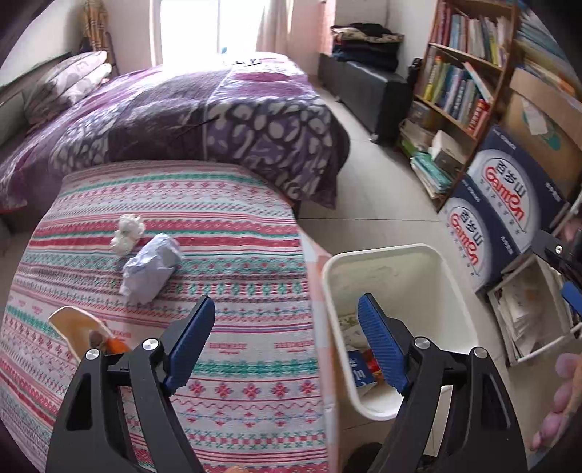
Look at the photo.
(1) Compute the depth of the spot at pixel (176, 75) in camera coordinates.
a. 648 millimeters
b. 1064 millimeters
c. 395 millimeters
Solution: a
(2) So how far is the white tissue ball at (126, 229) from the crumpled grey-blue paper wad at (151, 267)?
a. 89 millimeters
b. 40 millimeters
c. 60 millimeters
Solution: a
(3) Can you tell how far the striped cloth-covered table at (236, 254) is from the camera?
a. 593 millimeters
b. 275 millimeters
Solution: b
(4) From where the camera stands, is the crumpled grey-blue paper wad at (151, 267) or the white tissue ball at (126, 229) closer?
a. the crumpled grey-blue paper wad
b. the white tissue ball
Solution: a
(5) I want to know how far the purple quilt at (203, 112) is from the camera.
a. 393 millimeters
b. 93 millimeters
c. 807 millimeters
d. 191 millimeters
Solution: a
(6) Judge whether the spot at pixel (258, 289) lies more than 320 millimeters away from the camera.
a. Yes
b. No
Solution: b
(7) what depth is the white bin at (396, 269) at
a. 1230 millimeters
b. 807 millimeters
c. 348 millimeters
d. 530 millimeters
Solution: c
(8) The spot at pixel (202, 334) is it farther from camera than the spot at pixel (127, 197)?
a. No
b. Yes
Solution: a
